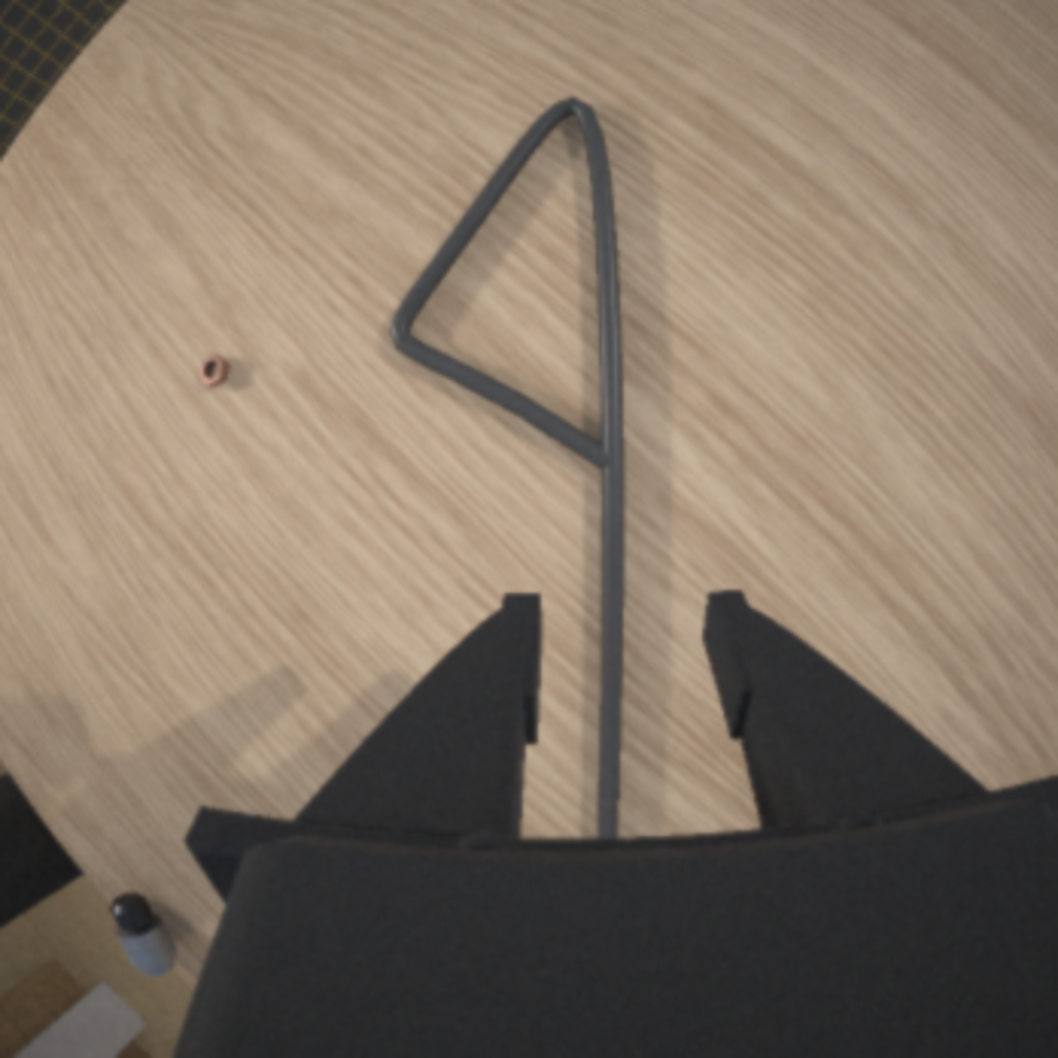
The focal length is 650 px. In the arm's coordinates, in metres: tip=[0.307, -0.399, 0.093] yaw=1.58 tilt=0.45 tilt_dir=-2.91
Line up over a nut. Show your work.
Nut: at (208, 369)
Spot straight below the gripper: (626, 570)
Gap right in the picture: about -0.140 m
Gap up in the picture: about 0.065 m
Picture right, in the arm's axes = (cos(yaw), sin(yaw)) = (cos(1.58), sin(1.58)) = (-0.009, 1.000)
Picture up, in the arm's axes = (-sin(yaw), cos(yaw)) = (-1.000, -0.009)
Move = gap right * picture right + gap up * picture up = -0.140 * (-0.009, 1.000) + 0.065 * (-1.000, -0.009) = (-0.064, -0.141) m
Goal = tip + move = (0.307, -0.399) + (-0.064, -0.141) = (0.243, -0.540) m
Distance to move = sqrt((-0.064)^2 + (-0.141)^2) = 0.155 m
Lined up to begin with (within 0.02 m)? 0.155 >= 0.02, so no
